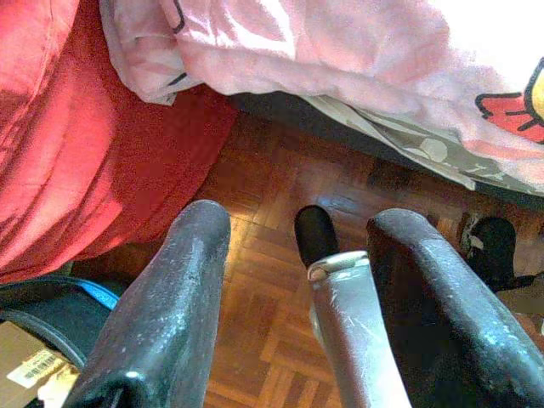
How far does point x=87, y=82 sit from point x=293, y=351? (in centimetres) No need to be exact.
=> 58 centimetres
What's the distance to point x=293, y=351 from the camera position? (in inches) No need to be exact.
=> 27 inches
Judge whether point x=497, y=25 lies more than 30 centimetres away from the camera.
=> no
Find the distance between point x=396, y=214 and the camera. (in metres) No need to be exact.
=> 0.09 metres
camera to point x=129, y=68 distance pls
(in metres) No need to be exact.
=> 0.34 metres
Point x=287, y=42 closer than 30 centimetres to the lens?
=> yes
